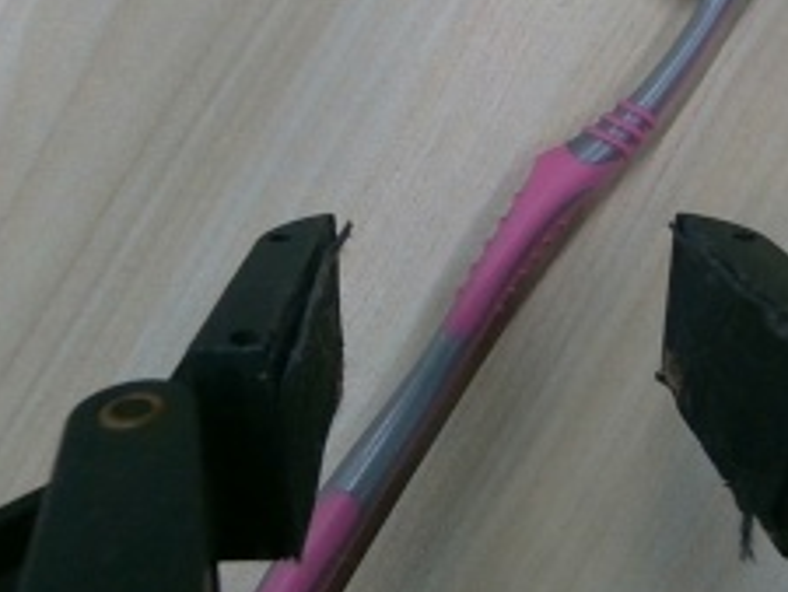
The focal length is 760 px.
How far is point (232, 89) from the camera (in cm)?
15.2
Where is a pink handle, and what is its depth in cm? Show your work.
Pixel: (562, 187)
Endpoints: (445, 322), (580, 162)
Span in the image = √((580 − 445)² + (322 − 162)²) = 209 px
Real span ≈ 3.6 cm
Distance = focal length × real span ÷ span in the image = 760 × 3.6 ÷ 209 = 13.1 cm
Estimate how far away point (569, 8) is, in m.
0.145
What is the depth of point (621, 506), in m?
0.130
